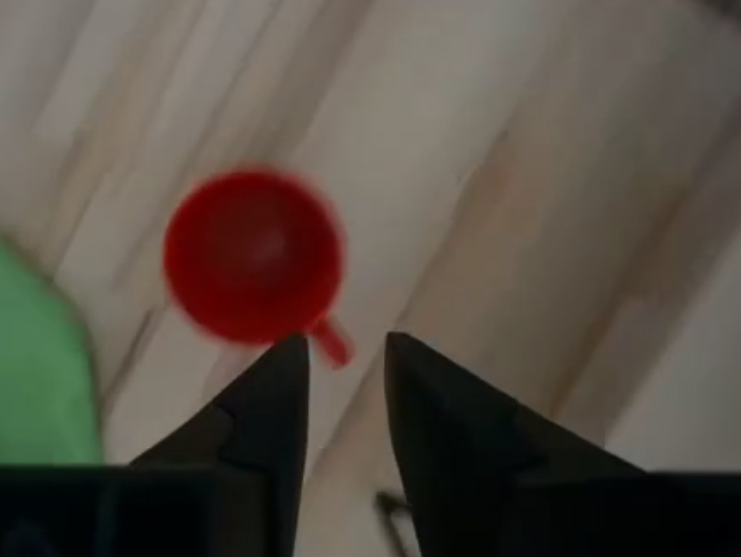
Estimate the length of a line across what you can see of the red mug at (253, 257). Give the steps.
Real size ≈ 8.2 cm
Endpoints: (247, 171), (260, 343)
Size in pixels = √((260 - 247)² + (343 - 171)²) = 172 px
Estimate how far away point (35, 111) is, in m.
0.324
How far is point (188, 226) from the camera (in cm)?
26.4
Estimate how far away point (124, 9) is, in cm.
32.1
